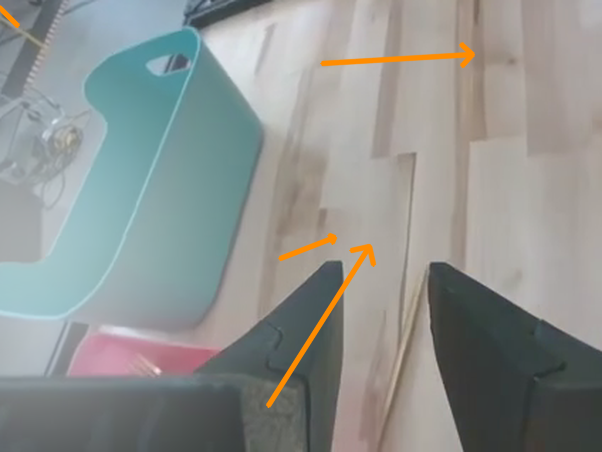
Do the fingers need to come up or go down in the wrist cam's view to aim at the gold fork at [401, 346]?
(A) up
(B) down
(B) down
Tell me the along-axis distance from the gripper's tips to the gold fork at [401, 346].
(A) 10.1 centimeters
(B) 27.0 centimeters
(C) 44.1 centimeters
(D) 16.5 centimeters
(D) 16.5 centimeters
